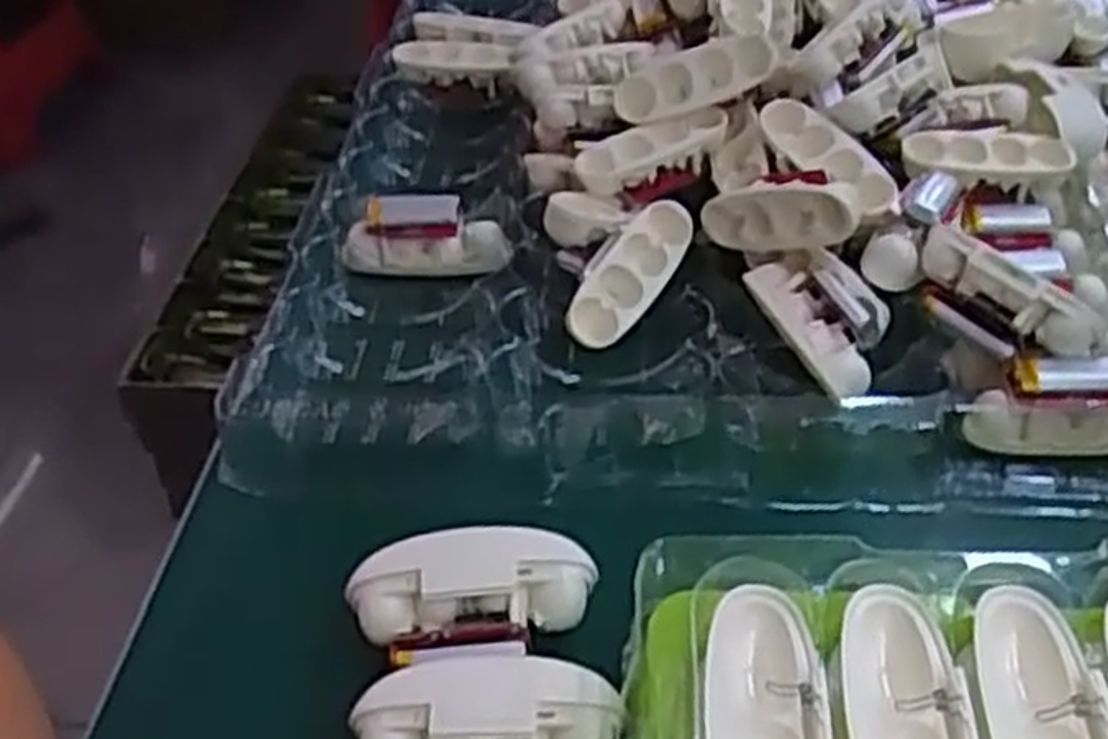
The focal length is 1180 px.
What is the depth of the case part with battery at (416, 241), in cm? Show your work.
Opposite edges: (342, 246), (512, 246)
Physical size ≈ 6.5 cm
Apparent size = 512 − 342 = 170 px
Depth = focal length × physical size / apparent size = 1180 × 6.5 / 170 = 45.1 cm
